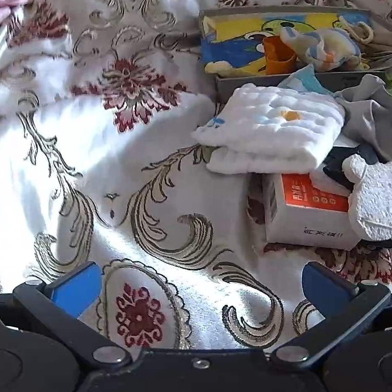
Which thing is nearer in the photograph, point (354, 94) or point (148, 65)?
point (354, 94)

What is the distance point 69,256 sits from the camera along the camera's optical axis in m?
0.222

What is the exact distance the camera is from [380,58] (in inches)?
13.36

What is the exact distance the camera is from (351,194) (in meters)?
0.204

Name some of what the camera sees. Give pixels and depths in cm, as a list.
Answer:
- orange-and-white carton (305, 210): 20.8 cm
- floral bedspread (40, 135): 23.5 cm
- grey garment (375, 123): 25.1 cm
- grey tray (281, 14): 50.8 cm
- white textured mitt-shaped sponge (385, 200): 19.9 cm
- folded white quilted cloth (271, 129): 23.2 cm

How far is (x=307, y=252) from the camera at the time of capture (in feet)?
0.749

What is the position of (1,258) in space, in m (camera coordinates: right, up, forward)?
(-0.134, -0.043, 0.182)

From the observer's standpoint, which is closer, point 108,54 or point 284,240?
point 284,240

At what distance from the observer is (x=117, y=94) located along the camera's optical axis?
0.956ft

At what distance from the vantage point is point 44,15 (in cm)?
47.3

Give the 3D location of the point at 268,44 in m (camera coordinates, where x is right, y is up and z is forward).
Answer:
(0.096, 0.204, 0.377)

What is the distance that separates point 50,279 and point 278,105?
233 millimetres

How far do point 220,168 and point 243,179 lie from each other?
0.074ft

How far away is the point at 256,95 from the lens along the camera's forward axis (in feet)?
0.882

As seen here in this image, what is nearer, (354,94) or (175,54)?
(354,94)

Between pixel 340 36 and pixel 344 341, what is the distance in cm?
36.3

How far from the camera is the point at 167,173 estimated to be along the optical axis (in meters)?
0.272

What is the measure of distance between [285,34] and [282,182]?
0.257 meters
